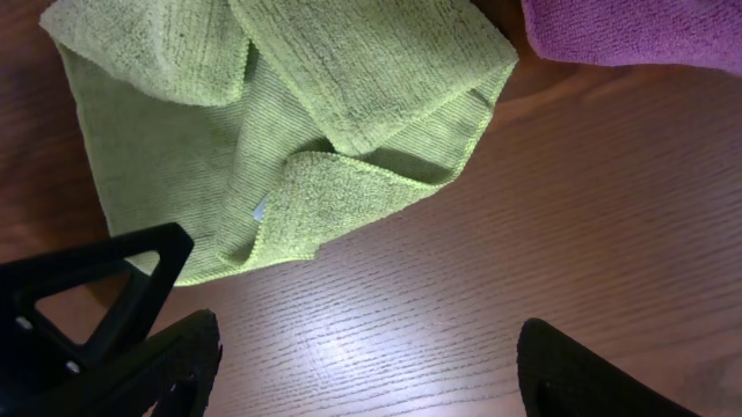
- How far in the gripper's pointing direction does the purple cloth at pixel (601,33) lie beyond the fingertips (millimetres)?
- 97 mm
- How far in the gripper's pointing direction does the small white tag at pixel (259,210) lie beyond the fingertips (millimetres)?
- 121 mm
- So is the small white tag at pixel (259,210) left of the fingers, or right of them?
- left
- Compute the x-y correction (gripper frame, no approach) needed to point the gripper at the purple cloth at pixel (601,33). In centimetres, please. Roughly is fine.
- right: 9 cm, up: 7 cm
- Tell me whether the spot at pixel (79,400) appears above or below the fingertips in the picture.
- below
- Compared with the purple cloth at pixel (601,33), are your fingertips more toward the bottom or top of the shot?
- bottom
